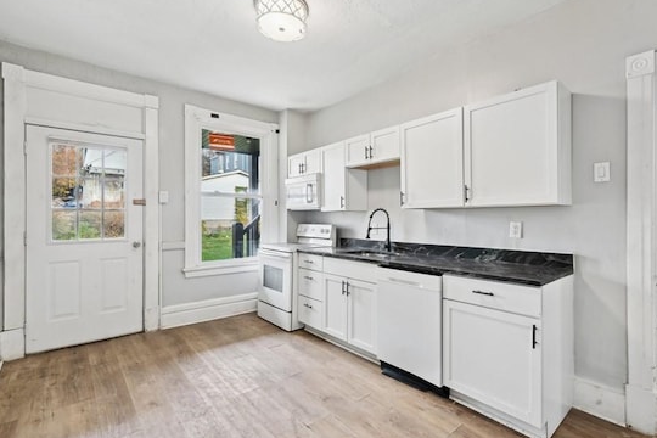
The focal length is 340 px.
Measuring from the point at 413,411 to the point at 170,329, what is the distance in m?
2.72

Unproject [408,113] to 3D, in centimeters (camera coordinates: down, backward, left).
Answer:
(-101, -318, -78)

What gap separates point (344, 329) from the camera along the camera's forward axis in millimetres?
2943

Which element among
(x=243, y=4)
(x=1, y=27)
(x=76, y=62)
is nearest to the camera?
(x=243, y=4)

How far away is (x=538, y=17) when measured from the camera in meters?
2.22

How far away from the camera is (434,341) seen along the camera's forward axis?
2.16 meters

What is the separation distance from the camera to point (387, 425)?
1.93 metres

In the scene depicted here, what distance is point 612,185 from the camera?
189cm

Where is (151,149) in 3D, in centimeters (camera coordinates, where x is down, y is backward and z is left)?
(-73, -361, 182)

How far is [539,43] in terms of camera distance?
2228mm

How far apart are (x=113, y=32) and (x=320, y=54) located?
1.61m

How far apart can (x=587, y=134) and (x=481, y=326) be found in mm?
1369

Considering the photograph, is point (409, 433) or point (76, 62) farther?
point (76, 62)

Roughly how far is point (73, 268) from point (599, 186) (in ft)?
13.9

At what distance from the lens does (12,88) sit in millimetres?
2953

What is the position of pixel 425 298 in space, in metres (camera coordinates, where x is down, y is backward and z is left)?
(0.53, -2.22, -0.65)

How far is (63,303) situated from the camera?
3.22m

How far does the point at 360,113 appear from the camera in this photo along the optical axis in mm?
3749

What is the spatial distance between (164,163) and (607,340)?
408 centimetres

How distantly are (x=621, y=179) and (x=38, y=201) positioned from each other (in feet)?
14.5

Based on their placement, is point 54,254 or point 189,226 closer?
point 54,254

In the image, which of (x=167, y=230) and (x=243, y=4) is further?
(x=167, y=230)

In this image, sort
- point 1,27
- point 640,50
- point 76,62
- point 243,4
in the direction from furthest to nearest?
point 76,62
point 1,27
point 243,4
point 640,50
